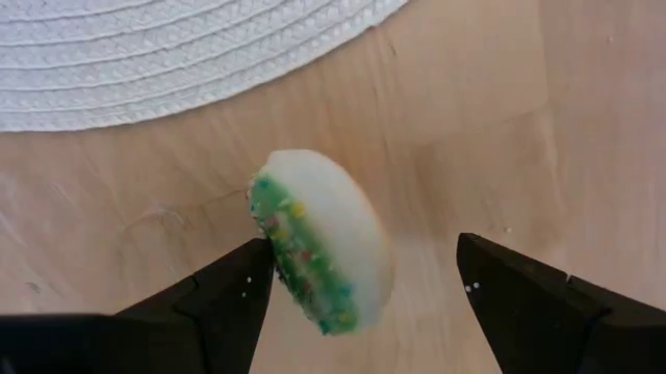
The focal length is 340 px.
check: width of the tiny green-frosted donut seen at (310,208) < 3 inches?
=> Yes
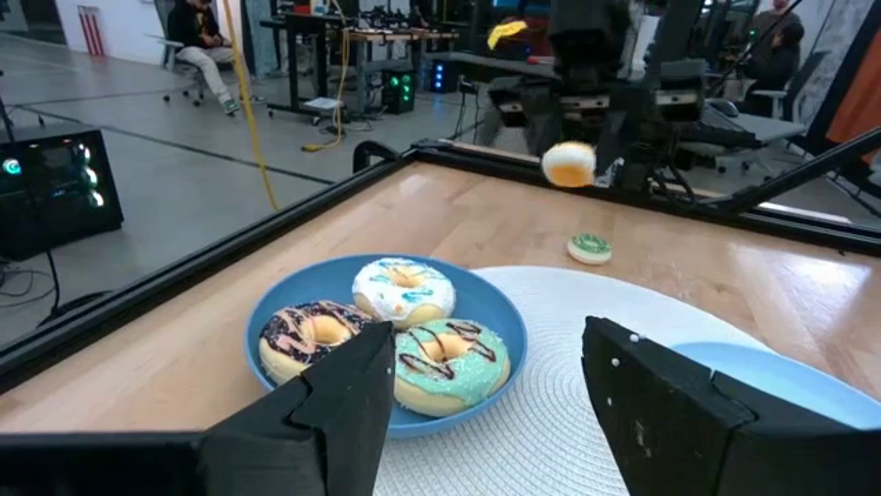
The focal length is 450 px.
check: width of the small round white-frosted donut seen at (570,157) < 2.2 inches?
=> Yes
